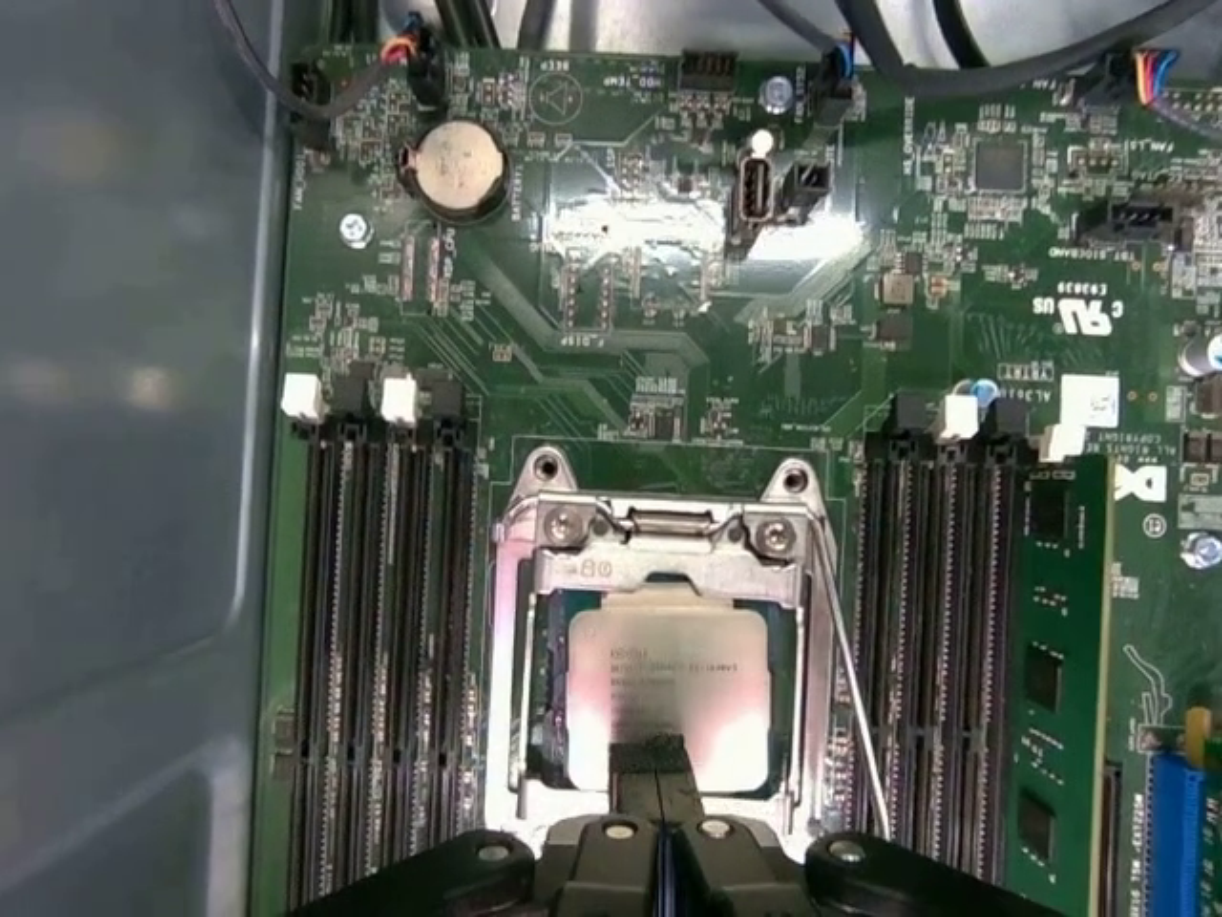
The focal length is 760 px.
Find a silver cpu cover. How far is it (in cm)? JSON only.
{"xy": [669, 654], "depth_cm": 16.2}
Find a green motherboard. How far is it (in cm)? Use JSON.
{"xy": [587, 333], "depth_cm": 17.2}
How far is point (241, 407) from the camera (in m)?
0.162
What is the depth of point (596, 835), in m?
0.105
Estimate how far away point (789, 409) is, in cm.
17.1
